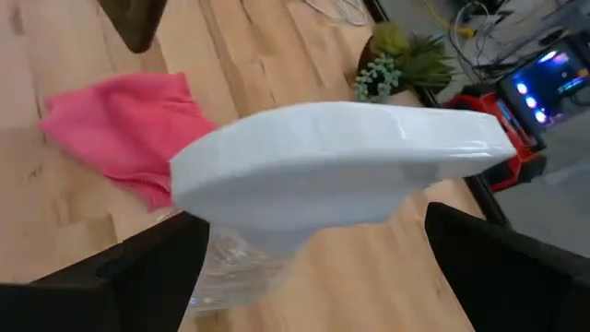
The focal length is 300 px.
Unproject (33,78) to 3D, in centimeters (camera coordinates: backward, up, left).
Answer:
(-31.2, 9.3, 27.3)

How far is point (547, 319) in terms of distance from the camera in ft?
0.203

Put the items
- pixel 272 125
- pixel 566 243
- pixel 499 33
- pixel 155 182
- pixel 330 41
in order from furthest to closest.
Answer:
pixel 499 33 → pixel 566 243 → pixel 330 41 → pixel 155 182 → pixel 272 125

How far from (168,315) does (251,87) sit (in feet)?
1.215

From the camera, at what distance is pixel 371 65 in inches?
17.38

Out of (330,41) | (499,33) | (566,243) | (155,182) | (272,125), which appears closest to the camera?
(272,125)

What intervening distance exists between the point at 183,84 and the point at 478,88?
5.161 feet

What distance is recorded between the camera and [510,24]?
101.26 inches

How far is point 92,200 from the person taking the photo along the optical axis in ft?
0.940

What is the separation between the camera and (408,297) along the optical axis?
37.1 cm

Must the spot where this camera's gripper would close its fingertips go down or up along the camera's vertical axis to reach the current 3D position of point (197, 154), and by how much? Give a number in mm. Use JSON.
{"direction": "up", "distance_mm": 21}

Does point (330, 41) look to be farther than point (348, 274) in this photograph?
Yes

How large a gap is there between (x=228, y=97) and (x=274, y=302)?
25.6cm

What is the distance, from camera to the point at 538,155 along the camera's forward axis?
4.624 feet

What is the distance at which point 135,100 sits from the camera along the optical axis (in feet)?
1.064

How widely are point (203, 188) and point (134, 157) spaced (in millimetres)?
276

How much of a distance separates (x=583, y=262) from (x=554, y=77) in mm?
2725

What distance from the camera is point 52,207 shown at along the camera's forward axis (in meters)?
0.272

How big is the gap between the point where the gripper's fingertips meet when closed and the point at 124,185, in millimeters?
265

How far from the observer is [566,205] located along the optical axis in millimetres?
2098

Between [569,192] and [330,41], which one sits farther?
[569,192]

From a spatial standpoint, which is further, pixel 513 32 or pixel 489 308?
pixel 513 32

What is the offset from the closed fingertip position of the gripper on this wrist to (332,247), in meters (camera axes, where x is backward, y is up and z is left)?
(-0.251, -0.079, -0.037)

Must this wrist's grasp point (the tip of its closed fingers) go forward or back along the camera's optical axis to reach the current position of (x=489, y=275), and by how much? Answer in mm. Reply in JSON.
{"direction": "back", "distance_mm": 33}

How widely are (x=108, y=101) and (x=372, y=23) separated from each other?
49.1 cm

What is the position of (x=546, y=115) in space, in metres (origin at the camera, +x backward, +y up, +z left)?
(-2.145, 0.372, -1.835)

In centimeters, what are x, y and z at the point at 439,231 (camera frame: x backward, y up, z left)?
(-9.8, -2.1, -4.8)
